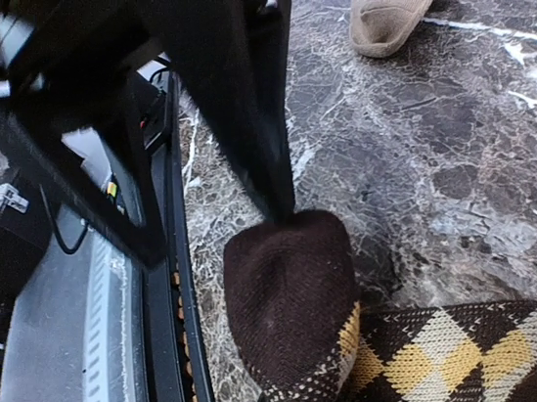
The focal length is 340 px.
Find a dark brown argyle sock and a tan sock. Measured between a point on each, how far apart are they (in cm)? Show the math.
Dark brown argyle sock: at (290, 290), depth ≈ 8.5 cm
Tan sock: at (381, 23), depth ≈ 15.3 cm
Gap in the image plane ≈ 13.7 cm
Depth gap = 15.3 - 8.5 = 6.8 cm
Distance = √(gap in the image plane² + depth gap²) = √(13.7² + 6.8²) = 15.3 cm
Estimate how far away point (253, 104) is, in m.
0.07
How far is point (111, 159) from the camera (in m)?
0.11
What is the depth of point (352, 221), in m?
0.13
